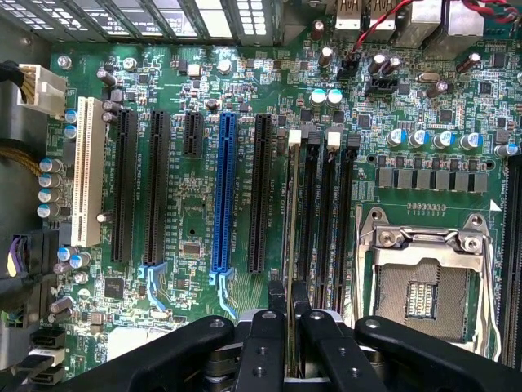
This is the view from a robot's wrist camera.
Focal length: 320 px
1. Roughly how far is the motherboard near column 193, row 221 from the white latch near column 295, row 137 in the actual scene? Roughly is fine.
3 in.
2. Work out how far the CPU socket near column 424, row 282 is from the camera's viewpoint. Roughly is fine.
7 in.
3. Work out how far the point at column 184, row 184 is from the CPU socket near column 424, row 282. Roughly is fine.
6 in.
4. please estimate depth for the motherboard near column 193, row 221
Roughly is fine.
8 in.
